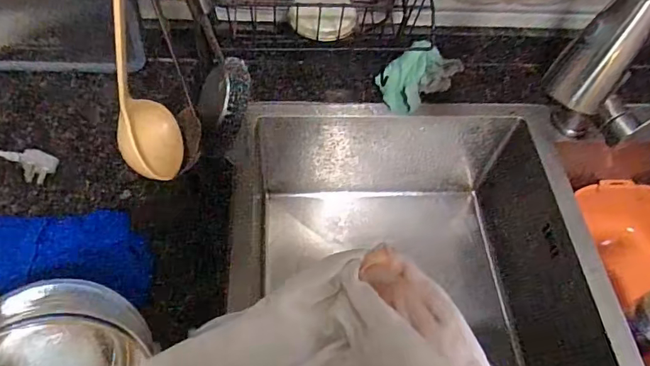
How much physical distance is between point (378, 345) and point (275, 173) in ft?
1.63

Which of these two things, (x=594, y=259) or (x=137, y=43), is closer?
(x=594, y=259)

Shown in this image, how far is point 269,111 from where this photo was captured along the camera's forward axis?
2.236 ft

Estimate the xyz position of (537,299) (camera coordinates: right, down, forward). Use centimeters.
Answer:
(29.1, 15.9, 64.9)

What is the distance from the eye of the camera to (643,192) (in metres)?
0.75

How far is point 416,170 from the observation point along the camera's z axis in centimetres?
78.9

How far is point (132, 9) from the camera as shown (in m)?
0.62

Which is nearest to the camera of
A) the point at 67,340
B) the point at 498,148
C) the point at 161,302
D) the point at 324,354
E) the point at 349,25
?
the point at 324,354

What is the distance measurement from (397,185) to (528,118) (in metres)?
0.24

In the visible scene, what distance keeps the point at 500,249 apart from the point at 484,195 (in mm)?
97

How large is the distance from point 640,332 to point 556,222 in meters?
0.19

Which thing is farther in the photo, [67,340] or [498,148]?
[498,148]

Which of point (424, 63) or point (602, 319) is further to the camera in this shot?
point (424, 63)

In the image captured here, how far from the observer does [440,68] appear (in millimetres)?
670

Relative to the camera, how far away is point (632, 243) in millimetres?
794

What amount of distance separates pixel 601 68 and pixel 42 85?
655mm

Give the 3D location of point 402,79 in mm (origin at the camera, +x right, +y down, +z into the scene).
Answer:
(109, -146, 669)

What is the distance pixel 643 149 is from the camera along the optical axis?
765 millimetres

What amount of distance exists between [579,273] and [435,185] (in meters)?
0.30

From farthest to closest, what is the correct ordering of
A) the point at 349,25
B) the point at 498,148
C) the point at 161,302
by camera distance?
the point at 498,148, the point at 349,25, the point at 161,302

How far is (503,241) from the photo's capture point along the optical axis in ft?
2.40

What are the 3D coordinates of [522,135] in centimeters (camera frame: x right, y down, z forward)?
(28.6, -6.9, 68.9)

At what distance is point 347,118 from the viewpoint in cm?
68.4
